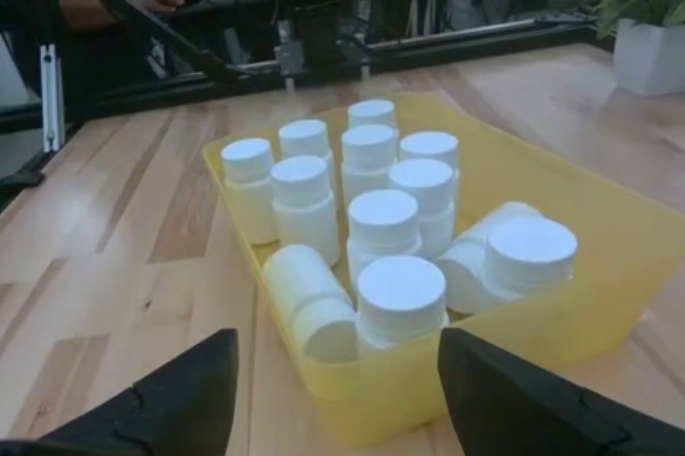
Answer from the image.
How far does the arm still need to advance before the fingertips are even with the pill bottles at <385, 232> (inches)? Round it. 5 in in the pointing direction.
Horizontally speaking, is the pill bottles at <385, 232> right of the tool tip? yes
